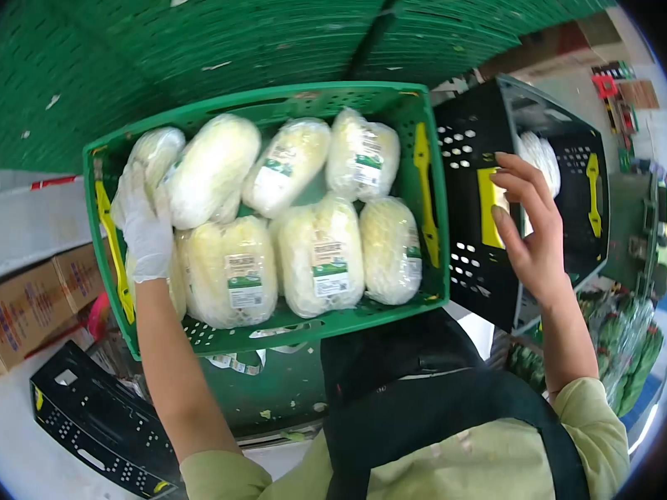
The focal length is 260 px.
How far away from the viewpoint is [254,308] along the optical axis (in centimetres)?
40.5

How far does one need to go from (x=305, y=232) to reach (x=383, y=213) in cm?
14.2

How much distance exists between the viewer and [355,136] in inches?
18.48

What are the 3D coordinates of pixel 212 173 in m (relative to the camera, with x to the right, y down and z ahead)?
(-0.166, -0.107, 0.316)

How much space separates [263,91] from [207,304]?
353 mm

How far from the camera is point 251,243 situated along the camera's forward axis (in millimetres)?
400

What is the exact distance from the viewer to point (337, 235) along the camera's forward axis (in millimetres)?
403

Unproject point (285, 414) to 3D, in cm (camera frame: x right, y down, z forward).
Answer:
(-28.4, 105.0, 136.5)

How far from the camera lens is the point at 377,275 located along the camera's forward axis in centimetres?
42.6

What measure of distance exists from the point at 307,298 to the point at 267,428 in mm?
1548

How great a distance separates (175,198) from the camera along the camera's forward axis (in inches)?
12.61

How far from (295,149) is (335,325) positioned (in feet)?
1.08

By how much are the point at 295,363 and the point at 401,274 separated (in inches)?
43.03

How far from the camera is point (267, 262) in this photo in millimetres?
427

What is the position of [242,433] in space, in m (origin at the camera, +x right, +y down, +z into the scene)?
(-0.586, 1.266, 1.341)

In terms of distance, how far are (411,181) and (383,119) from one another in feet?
0.56

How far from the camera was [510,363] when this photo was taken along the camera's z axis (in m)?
1.58

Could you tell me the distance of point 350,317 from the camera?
1.453 feet
